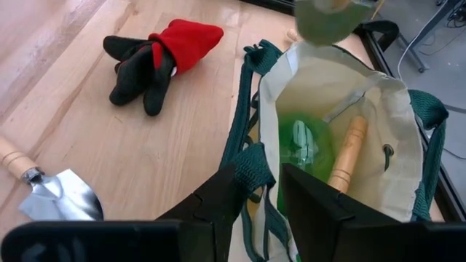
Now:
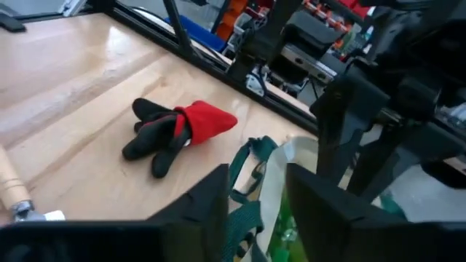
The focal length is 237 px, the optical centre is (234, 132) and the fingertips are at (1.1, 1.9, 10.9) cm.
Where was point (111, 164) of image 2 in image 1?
[104, 114]
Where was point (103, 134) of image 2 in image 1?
[86, 85]
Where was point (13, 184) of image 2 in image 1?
[14, 157]
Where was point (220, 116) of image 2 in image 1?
[202, 31]
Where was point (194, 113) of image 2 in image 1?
[170, 37]
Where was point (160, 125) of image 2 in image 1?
[137, 61]
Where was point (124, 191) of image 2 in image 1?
[124, 136]
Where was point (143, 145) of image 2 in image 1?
[127, 87]
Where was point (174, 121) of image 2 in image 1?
[150, 52]
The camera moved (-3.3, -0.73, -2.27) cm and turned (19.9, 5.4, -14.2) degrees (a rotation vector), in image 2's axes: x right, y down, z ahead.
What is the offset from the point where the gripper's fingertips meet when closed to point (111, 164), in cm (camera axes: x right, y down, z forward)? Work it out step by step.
Same point in image 1: (104, 114)
Lens distortion: small
Corrected for the turn = (104, 114) rotated by (-19.9, -5.4, 14.2) degrees = (70, 161)
Shift in x = 70 - 111 = -41 px
Pixels from centre = 70 - 234 = -164 px
Depth = (focal length * move right - pixels from centre * move ahead) / shift = (237 * (-3.3) - (-164) * (-2.27)) / (-41) = (-782.1 - 372.28) / (-41) = -1154.38 / (-41) = 28.2 cm
Right of the camera = (x - centre x) * depth / focal length = (111 - 234) * 28.2 / 237 = -14.6 cm
Down from the camera = (y - centre y) * depth / focal length = (164 - 132) * 28.2 / 237 = 3.8 cm
From the fingertips = (right, down, depth) - fingertips = (-14.6, 3.8, 28.2) - (1.1, 1.9, 10.9) = (-15.7, 1.9, 17.3) cm
Between the fingers? no
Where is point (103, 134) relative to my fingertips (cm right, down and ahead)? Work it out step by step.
Same point in image 1: (86, 85)
Lens distortion: small
Corrected for the turn = (86, 85) rotated by (-19.9, -5.4, 14.2) degrees = (66, 128)
Shift in x = 66 - 103 = -37 px
Pixels from centre = 66 - 234 = -168 px
Depth = (focal length * move right - pixels from centre * move ahead) / shift = (237 * (-3.3) - (-168) * (-2.27)) / (-37) = (-782.1 - 381.36) / (-37) = -1163.46 / (-37) = 31.4 cm
Right of the camera ≈ -17.6 cm
Down from the camera ≈ 0.2 cm
From the fingertips = (right, down, depth) - fingertips = (-17.6, 0.2, 31.4) - (1.1, 1.9, 10.9) = (-18.7, -1.7, 20.5) cm
Between the fingers? no
